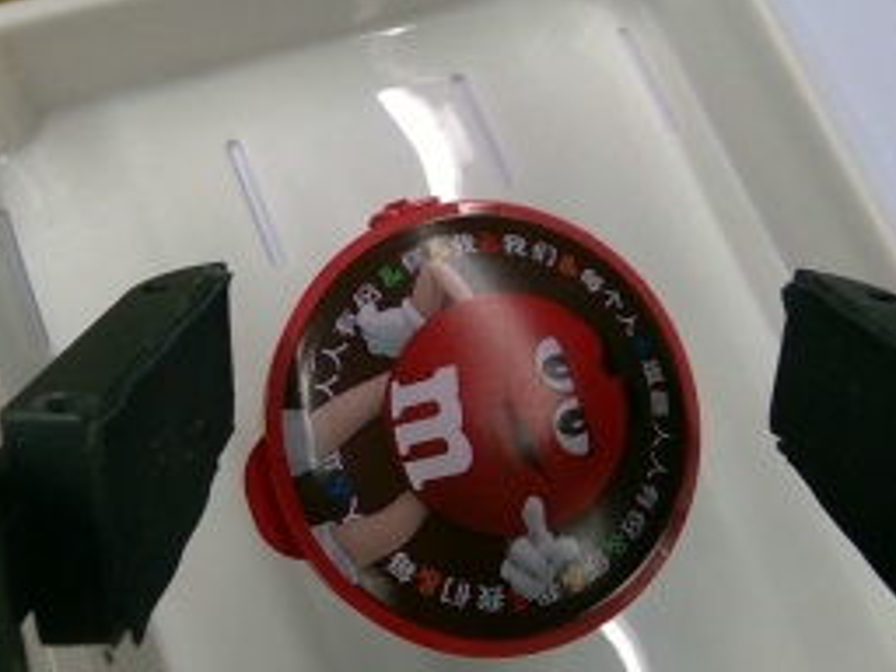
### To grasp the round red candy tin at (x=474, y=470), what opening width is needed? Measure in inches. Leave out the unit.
2.5

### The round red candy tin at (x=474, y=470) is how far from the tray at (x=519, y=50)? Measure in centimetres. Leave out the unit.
14.6

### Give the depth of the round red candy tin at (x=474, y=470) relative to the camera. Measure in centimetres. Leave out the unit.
10.4

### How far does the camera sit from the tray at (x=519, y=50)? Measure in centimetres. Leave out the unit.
21.9

